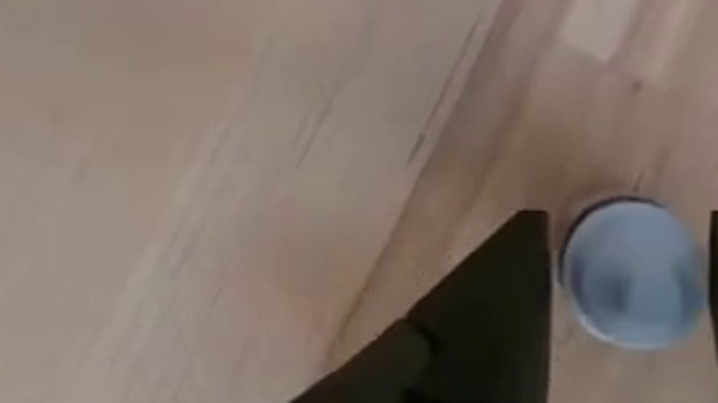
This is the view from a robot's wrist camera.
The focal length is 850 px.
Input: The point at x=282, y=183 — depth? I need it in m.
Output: Around 0.143m.
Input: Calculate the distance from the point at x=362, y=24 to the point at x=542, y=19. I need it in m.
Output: Around 0.029m.
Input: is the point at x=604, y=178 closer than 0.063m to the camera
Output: No.
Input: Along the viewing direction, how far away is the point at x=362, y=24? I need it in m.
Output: Around 0.139m.
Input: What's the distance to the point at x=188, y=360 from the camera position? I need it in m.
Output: Around 0.148m.
